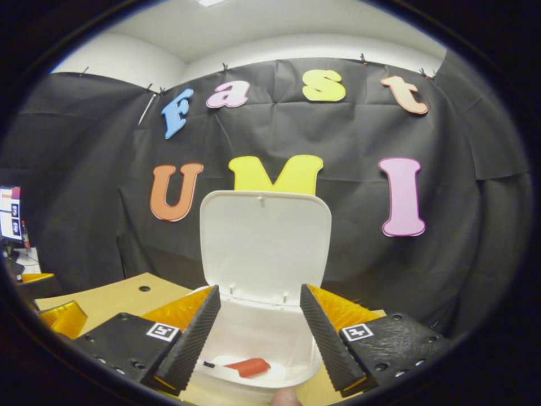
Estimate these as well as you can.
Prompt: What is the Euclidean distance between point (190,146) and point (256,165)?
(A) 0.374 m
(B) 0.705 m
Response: A

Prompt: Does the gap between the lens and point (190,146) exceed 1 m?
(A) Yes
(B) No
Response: B

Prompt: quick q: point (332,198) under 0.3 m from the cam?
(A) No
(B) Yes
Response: A

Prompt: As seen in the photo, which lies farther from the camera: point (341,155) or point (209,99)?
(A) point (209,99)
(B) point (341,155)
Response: A

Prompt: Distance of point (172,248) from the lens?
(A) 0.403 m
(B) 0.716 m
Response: B

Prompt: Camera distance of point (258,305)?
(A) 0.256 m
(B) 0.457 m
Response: A

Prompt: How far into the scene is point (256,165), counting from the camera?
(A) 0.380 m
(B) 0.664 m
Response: B

